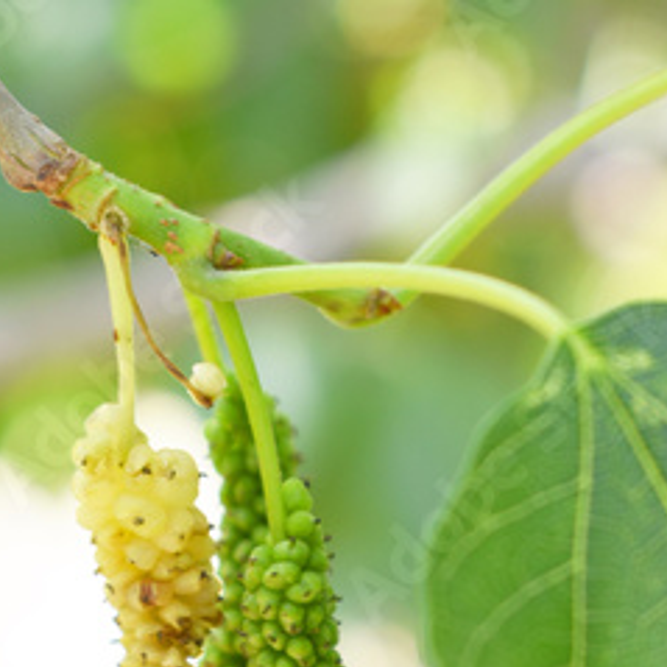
What is the depth value of the leaf stem at (397,286) (centimetres)? Reply in plain English.
22.7 centimeters, roughly.

Looking at this photo, what's the depth of the spot at pixel (526,537) (centimetres)? Reply in plain English.
Roughly 24.4 centimeters.

Give me the depth of the pale yellow mulberry at (146,618). Use centimetres. Reply in plain English.
22.2 centimeters, roughly.

